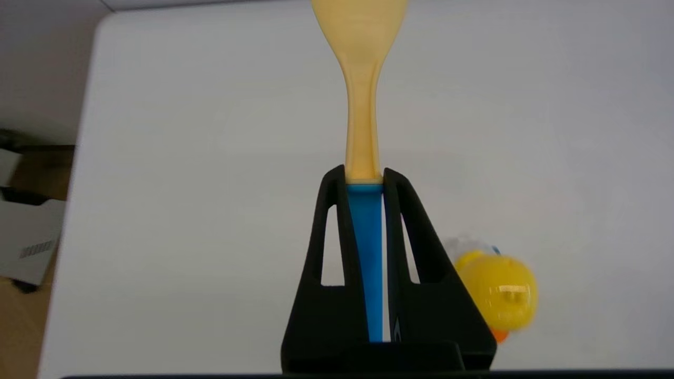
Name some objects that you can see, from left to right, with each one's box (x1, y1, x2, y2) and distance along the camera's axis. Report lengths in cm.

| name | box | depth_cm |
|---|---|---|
| yellow plastic toy | [312, 0, 407, 184] | 12.1 |
| yellow plastic toy | [455, 250, 538, 342] | 22.2 |

